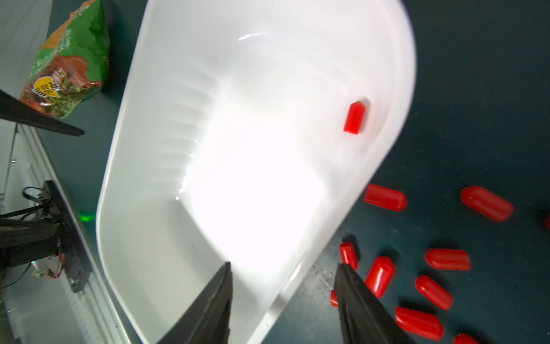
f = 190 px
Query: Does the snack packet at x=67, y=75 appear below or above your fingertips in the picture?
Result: above
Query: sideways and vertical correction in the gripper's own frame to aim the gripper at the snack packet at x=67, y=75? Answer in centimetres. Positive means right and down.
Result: (-24.2, -7.8)
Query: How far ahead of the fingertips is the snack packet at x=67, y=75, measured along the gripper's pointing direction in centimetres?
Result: 17.5
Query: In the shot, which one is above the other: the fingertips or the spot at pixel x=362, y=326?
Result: the fingertips
